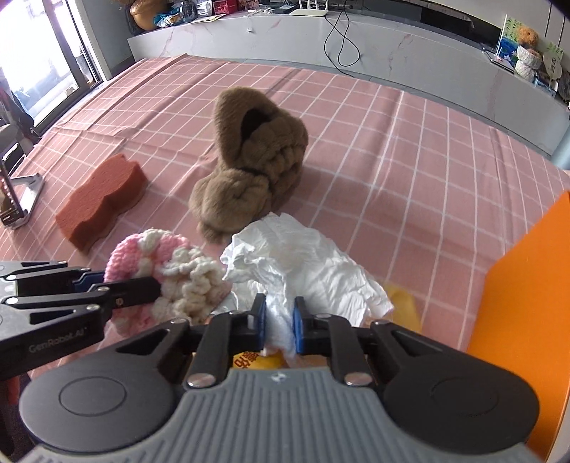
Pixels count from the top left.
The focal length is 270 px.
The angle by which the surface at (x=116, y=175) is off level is 0°.
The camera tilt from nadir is 33°.
